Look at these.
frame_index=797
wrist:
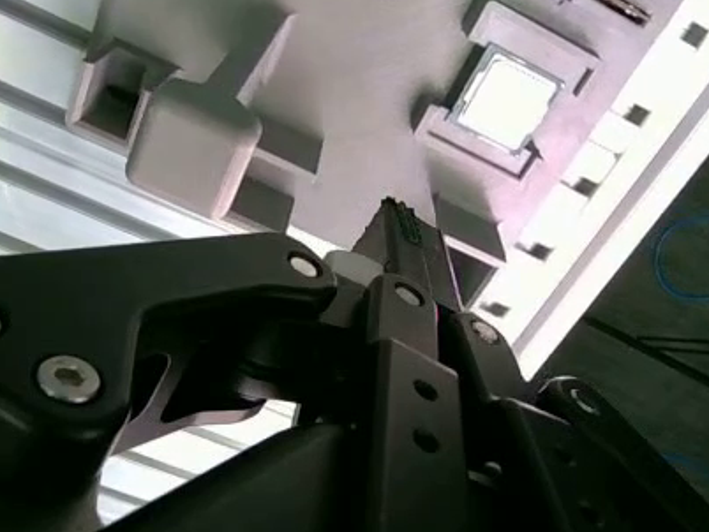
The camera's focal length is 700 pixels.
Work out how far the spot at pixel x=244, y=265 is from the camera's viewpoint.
The spot at pixel x=244, y=265 lies at roughly 11.0 cm from the camera.
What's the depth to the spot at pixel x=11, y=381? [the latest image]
The spot at pixel x=11, y=381 is at a depth of 7.0 cm.
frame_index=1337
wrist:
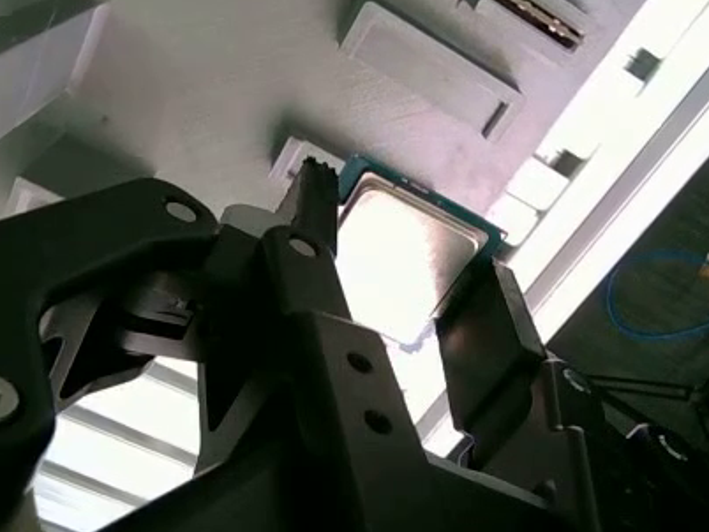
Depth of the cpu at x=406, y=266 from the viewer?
The estimated depth of the cpu at x=406, y=266 from the camera is 15.8 cm.
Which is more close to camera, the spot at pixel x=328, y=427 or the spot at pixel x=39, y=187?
Comparing how far the spot at pixel x=328, y=427 and the spot at pixel x=39, y=187 are from the camera, the nearer is the spot at pixel x=328, y=427.
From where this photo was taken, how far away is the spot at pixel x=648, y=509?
Measured from the camera, the spot at pixel x=648, y=509 is 9.1 cm away.
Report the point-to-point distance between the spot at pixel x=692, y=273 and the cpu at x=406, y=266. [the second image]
A straight line from the spot at pixel x=692, y=273 to the cpu at x=406, y=266 would be 124.4 cm long.
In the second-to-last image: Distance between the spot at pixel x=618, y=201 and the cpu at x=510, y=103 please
In the real scene, the spot at pixel x=618, y=201 and the cpu at x=510, y=103 are separated by 8.5 cm, point to point.
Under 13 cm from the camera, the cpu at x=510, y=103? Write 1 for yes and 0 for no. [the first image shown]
0
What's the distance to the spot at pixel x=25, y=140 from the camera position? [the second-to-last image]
The spot at pixel x=25, y=140 lies at roughly 33.7 cm from the camera.
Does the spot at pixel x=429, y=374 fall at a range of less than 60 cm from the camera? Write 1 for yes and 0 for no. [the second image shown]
1
